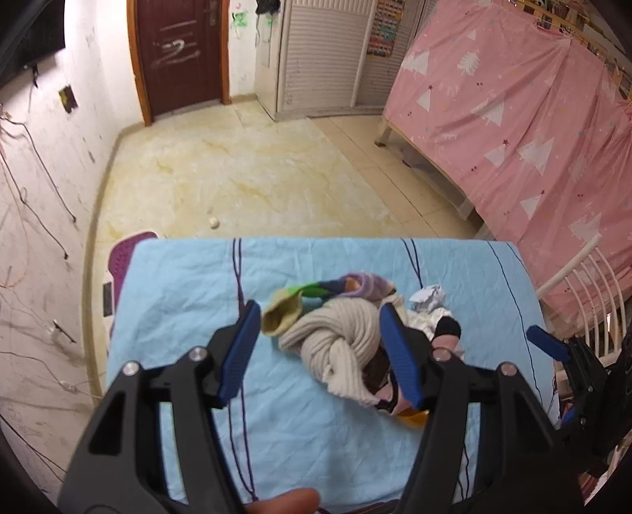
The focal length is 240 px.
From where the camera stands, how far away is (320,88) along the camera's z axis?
1.784 m

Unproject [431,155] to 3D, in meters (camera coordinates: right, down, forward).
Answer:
(0.745, -0.633, 1.425)

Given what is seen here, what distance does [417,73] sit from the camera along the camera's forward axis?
1.236m

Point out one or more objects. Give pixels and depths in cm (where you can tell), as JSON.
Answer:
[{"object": "small scrap", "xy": [214, 223], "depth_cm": 121.8}, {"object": "orange bottle", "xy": [410, 419], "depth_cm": 16.0}, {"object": "white chair", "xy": [580, 292]}, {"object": "crumpled white paper", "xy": [428, 296], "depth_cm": 23.1}, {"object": "pink curtain", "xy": [513, 118]}, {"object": "cream knitted sock", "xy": [339, 344], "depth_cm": 17.8}]

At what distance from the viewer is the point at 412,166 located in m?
1.734

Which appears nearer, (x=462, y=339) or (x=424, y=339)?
(x=424, y=339)

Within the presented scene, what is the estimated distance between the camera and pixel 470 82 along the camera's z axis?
987mm

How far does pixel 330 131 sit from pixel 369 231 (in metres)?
1.078

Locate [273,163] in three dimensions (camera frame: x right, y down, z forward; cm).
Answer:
(-30.8, -58.6, 155.2)

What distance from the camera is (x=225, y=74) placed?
1.755 metres

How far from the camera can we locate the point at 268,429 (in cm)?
16.6

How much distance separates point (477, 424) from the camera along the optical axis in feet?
0.577

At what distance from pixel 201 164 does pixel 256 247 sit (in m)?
1.535

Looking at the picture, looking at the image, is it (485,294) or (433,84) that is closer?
(485,294)

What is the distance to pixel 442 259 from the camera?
0.298 meters

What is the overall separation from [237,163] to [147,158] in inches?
31.95

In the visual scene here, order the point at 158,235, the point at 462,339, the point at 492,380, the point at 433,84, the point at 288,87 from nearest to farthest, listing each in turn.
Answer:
the point at 492,380 → the point at 462,339 → the point at 158,235 → the point at 433,84 → the point at 288,87

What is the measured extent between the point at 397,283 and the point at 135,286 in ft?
0.982
